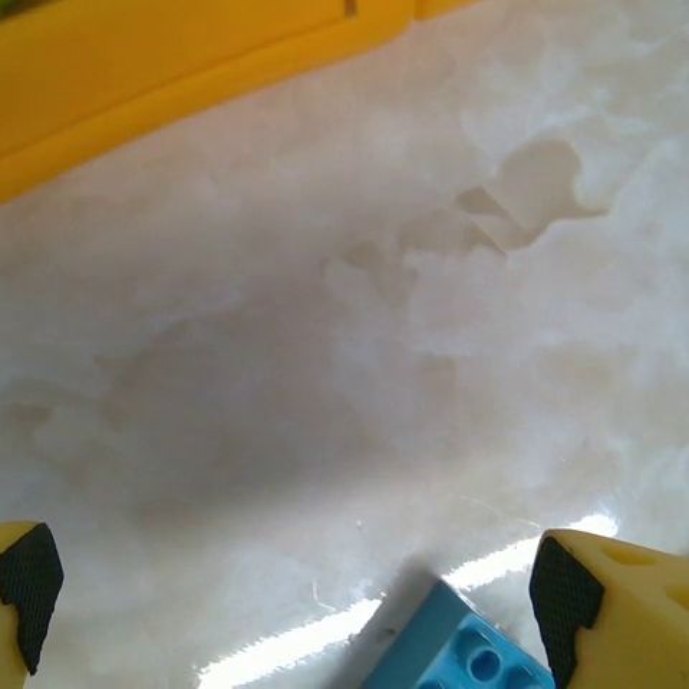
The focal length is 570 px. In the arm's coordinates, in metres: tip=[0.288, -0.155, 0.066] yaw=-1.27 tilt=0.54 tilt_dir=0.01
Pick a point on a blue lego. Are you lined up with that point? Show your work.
Blue lego: at (447, 649)
Spot straight below the gripper: (258, 492)
Error right in the image ≈ 0.044 m
Error up in the image ≈ -0.035 m
Image right, in the arm's axes = (cos(yaw), sin(yaw)) = (cos(-1.27), sin(-1.27)) = (0.296, -0.955)
Image up, in the arm's axes = (-sin(yaw), cos(yaw)) = (0.955, 0.296)
Move = error right × image right + error up × image up = 0.044 × (0.296, -0.955) + (-0.035) × (0.955, 0.296) = (-0.020, -0.052) m
New position = tip + move = (0.288, -0.155) + (-0.020, -0.052) = (0.268, -0.207) m
Length of the move = √((-0.020)² + (-0.052)²) = 0.056 m
Lined up (within 0.02 m)? 0.056 ≥ 0.02, so no
